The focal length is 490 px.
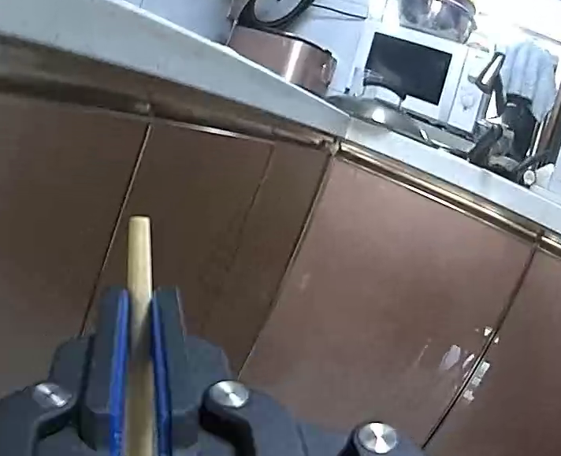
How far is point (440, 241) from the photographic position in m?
0.89

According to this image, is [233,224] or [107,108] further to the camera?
[233,224]

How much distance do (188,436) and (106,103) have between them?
1.015 feet

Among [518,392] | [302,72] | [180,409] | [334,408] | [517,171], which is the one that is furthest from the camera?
[302,72]

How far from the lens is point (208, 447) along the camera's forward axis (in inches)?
3.19

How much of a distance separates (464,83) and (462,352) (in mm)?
775

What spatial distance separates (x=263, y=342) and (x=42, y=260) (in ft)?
2.43

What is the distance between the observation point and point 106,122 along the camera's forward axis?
346 millimetres

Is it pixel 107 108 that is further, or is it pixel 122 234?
pixel 122 234

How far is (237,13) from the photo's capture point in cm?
129.9

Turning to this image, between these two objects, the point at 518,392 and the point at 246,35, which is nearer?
the point at 518,392

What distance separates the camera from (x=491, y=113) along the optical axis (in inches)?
48.51

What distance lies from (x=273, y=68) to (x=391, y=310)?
0.71 metres

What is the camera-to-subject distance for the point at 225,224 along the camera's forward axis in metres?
0.63

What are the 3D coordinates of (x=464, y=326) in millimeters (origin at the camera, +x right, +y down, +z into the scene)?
(365, 192, 883)

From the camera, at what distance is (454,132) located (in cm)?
132.6

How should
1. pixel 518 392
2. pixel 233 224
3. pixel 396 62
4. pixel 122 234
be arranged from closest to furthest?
pixel 122 234
pixel 233 224
pixel 518 392
pixel 396 62

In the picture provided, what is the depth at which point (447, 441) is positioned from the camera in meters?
0.90

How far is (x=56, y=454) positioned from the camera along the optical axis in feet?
0.23

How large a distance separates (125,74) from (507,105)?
42.20 inches

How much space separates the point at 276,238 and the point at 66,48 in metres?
0.60

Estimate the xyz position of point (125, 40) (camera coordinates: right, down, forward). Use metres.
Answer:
(-0.106, -0.134, 0.313)

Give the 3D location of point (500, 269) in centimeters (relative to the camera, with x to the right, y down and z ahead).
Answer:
(42.4, 8.6, 85.1)
